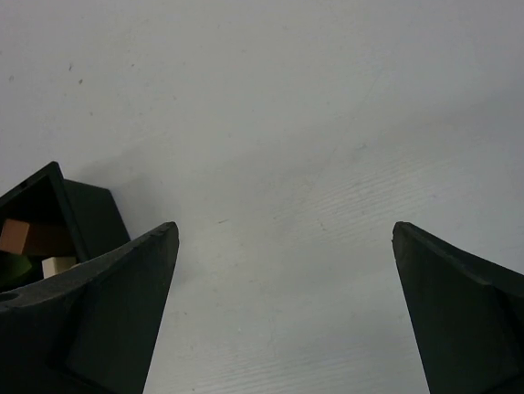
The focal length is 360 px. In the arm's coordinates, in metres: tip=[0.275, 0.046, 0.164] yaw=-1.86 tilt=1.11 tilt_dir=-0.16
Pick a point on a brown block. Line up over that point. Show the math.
Brown block: at (22, 238)
Where the gripper would land: (338, 243)
Gap right in the picture ~ -0.279 m
Gap up in the picture ~ 0.004 m
Picture right, in the arm's axes = (cos(yaw), sin(yaw)) = (cos(-1.86), sin(-1.86)) = (-0.285, -0.958)
Picture up, in the arm's axes = (-sin(yaw), cos(yaw)) = (0.958, -0.285)
Move = gap right * picture right + gap up * picture up = -0.279 * (-0.285, -0.958) + 0.004 * (0.958, -0.285) = (0.083, 0.266) m
Target = tip + move = (0.275, 0.046) + (0.083, 0.266) = (0.358, 0.312) m
Distance to move = sqrt(0.083**2 + 0.266**2) = 0.279 m
Lined up to begin with (within 0.02 m)? 0.279 >= 0.02, so no
